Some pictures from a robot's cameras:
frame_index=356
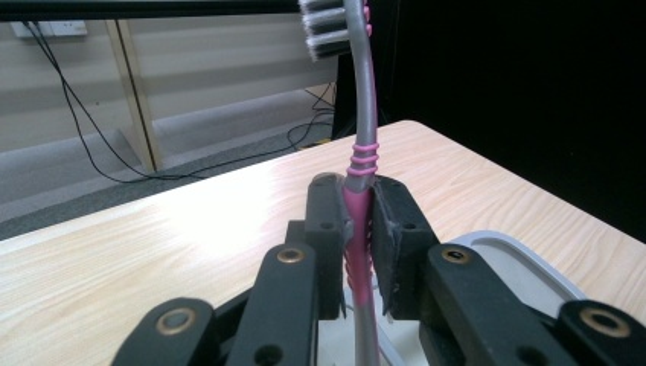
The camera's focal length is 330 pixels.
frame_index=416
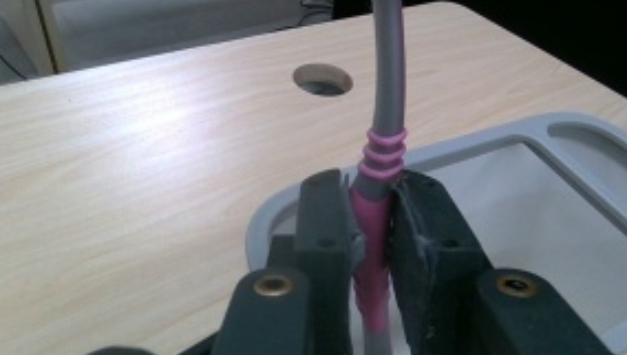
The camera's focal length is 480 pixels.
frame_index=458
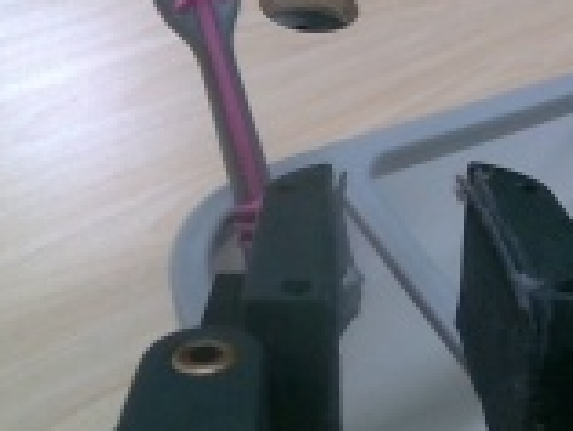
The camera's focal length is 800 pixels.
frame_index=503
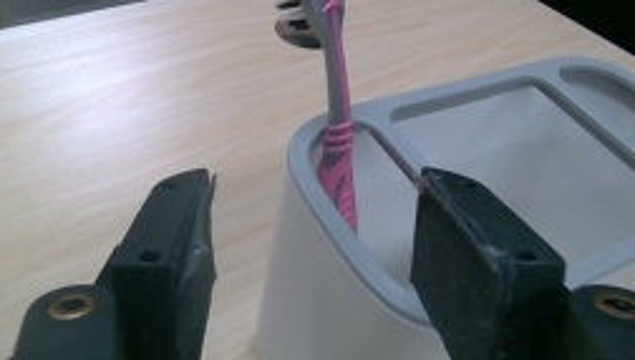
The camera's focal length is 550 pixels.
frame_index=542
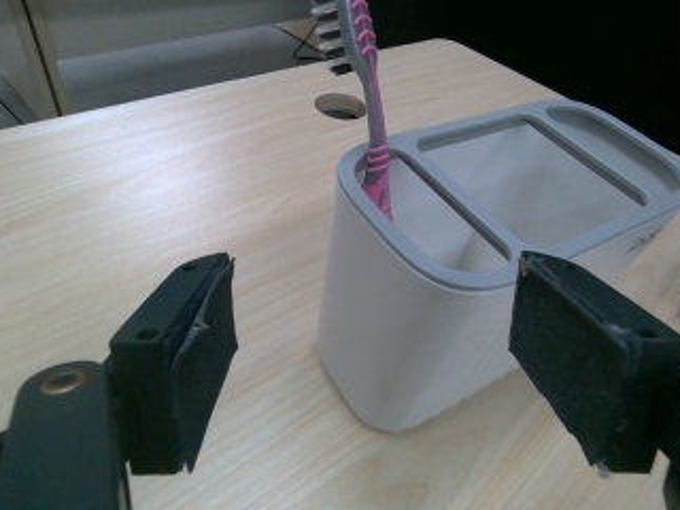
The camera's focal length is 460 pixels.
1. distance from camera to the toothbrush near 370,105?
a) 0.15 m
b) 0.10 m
a) 0.15 m
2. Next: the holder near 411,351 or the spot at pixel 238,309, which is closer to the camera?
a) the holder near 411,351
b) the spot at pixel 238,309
a) the holder near 411,351
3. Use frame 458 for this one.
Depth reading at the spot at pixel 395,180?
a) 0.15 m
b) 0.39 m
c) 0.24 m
a) 0.15 m
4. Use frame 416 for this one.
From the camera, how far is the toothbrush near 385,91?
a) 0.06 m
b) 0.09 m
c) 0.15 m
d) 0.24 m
b) 0.09 m
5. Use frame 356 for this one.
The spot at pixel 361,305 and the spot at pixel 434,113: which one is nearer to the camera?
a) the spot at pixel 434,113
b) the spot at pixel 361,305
b) the spot at pixel 361,305
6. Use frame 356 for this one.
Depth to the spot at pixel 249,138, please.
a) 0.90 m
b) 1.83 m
b) 1.83 m
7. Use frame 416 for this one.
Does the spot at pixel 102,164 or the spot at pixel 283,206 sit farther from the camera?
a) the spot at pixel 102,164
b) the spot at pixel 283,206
a) the spot at pixel 102,164
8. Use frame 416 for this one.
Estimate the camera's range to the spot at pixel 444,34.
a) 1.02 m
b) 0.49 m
b) 0.49 m
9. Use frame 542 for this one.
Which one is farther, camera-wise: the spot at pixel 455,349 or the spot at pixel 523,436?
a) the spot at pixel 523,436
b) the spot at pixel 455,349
a) the spot at pixel 523,436
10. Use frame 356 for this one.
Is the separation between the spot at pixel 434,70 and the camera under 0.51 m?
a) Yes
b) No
b) No
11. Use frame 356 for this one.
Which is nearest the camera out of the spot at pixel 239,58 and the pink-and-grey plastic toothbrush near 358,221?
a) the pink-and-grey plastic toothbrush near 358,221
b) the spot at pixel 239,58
a) the pink-and-grey plastic toothbrush near 358,221
